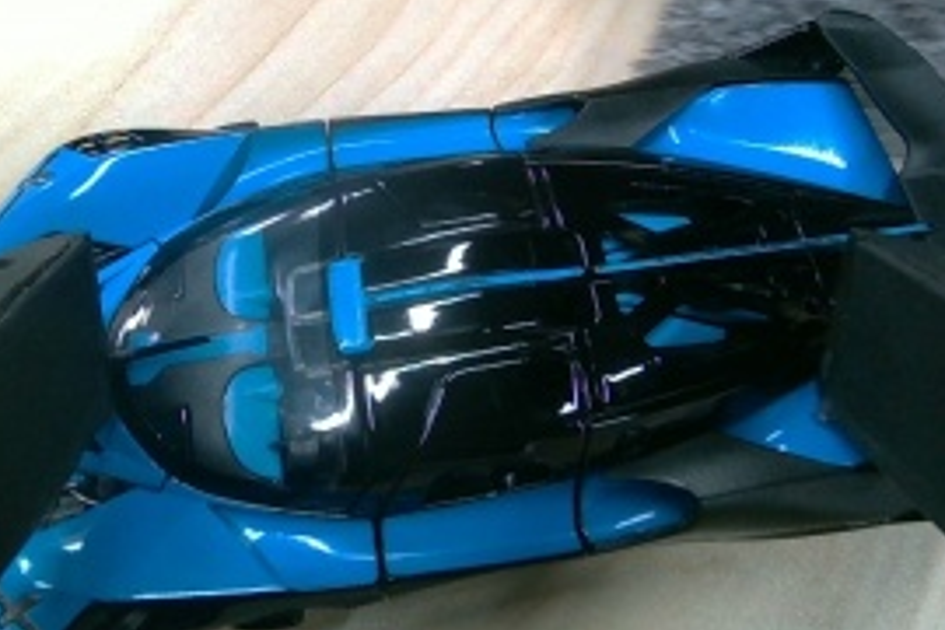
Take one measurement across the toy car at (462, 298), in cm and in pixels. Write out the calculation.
Real size ≈ 6.2 cm
Edges: (432, 112), (506, 564)
Apparent size = sqrt((506 - 432)^2 + (564 - 112)^2) = 458 px
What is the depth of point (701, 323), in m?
0.09
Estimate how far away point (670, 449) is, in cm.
9.1
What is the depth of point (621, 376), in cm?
9.0
